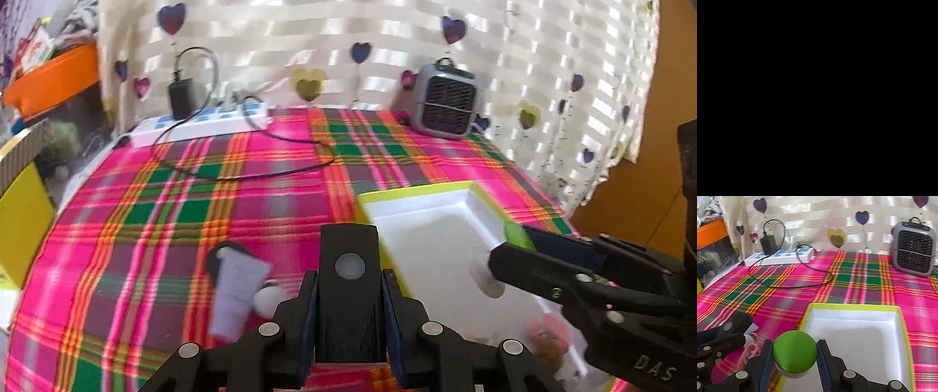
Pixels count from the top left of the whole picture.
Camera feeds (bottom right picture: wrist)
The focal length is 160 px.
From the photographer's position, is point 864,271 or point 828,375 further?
point 864,271

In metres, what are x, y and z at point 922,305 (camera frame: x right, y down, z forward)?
(0.216, 0.020, 0.272)

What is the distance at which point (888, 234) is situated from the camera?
0.436 m

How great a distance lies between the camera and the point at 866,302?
0.995 feet

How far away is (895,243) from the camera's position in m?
0.360

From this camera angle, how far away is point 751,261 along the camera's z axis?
0.534m

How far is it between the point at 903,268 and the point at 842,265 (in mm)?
174

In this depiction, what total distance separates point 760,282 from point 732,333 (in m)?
0.301

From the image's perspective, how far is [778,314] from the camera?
11.88 inches

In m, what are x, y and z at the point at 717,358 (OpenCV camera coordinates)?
(-0.090, 0.059, 0.116)

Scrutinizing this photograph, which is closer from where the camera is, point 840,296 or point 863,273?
point 840,296

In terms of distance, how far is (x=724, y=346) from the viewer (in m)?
0.125

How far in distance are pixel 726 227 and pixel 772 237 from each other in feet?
0.629

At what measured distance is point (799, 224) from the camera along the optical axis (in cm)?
51.2

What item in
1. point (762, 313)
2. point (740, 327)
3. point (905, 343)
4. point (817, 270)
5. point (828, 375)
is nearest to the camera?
point (828, 375)

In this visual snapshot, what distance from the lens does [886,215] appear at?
1.313 feet

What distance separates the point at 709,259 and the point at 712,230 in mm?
132
